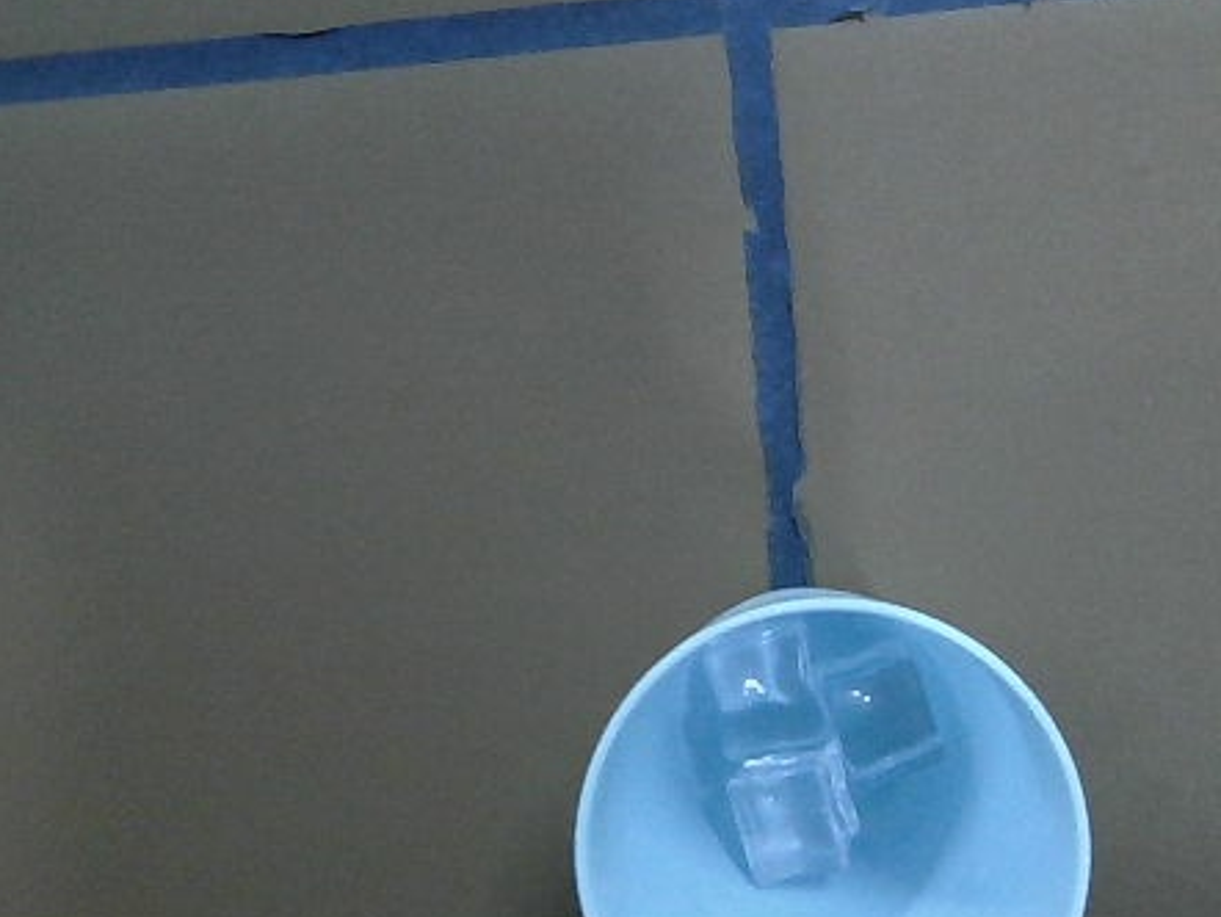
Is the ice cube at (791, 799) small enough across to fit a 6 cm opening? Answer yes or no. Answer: Yes
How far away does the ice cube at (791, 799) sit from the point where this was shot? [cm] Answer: Approximately 26.2 cm
